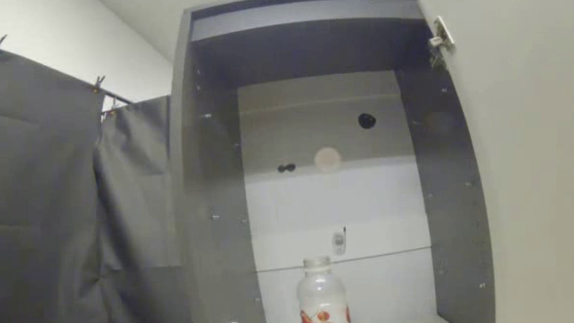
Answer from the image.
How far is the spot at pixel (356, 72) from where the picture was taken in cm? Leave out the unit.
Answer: 69.8
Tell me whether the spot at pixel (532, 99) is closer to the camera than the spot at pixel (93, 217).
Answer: yep
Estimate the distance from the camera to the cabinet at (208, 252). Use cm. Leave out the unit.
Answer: 36.6
